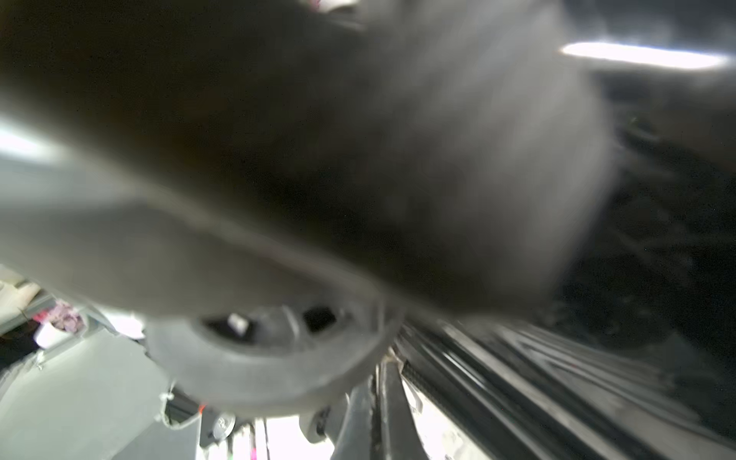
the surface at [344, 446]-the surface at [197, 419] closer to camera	The surface at [344, 446].
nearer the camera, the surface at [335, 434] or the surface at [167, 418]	The surface at [335, 434].
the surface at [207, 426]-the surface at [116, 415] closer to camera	The surface at [207, 426].
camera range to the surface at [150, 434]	35 centimeters.
